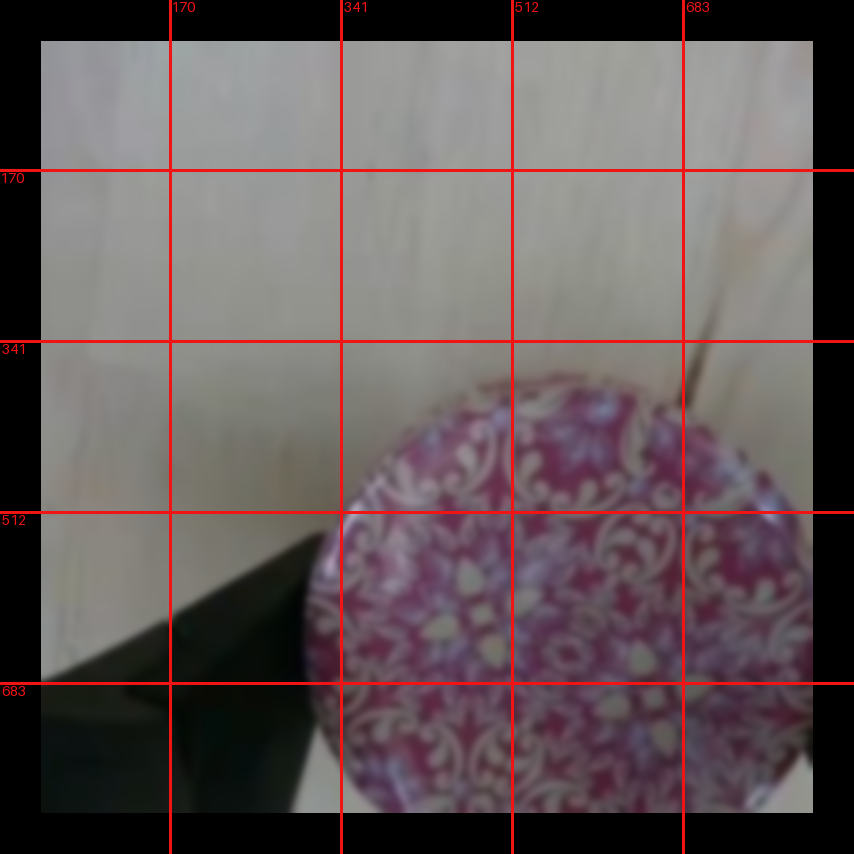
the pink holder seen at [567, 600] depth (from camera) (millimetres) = 81
